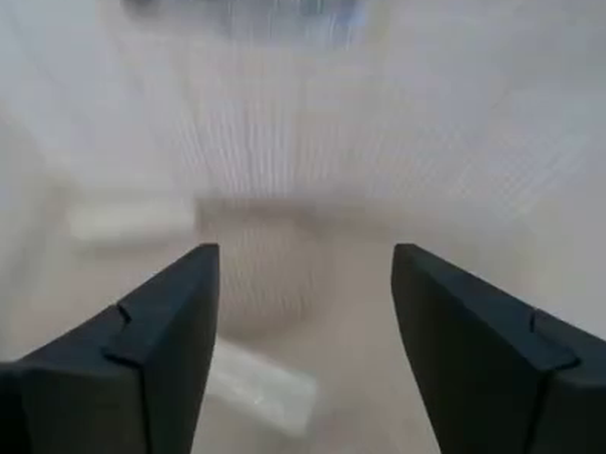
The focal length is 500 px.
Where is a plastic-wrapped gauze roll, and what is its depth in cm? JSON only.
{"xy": [270, 393], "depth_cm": 26.5}
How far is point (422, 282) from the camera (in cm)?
8.9
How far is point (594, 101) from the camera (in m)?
0.159
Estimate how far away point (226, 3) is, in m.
0.157
